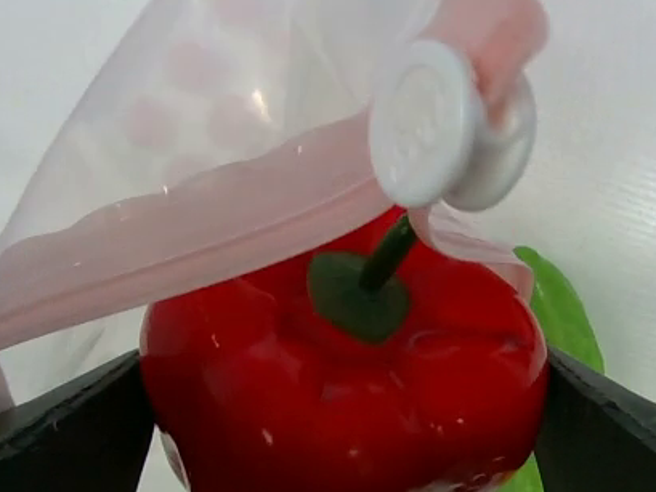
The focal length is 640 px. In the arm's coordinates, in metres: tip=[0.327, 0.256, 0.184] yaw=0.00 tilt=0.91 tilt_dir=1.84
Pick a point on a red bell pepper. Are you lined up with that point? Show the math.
Red bell pepper: at (344, 427)
Where the gripper would land if lowered vertically: (338, 360)
Offset right in the picture ≈ 0.019 m
Offset up in the picture ≈ -0.003 m
Picture right, in the arm's axes = (cos(yaw), sin(yaw)) = (cos(0.00), sin(0.00)) = (1.000, 0.000)
Picture up, in the arm's axes = (-sin(yaw), cos(yaw)) = (0.000, 1.000)
Move = offset right × picture right + offset up × picture up = 0.019 × (1.000, 0.000) + (-0.003) × (0.000, 1.000) = (0.019, -0.003) m
Target = tip + move = (0.327, 0.256) + (0.019, -0.003) = (0.346, 0.253) m
Distance to move = √(0.019² + (-0.003)²) = 0.019 m
Lined up (within 0.02 m)? 0.019 < 0.02, so yes
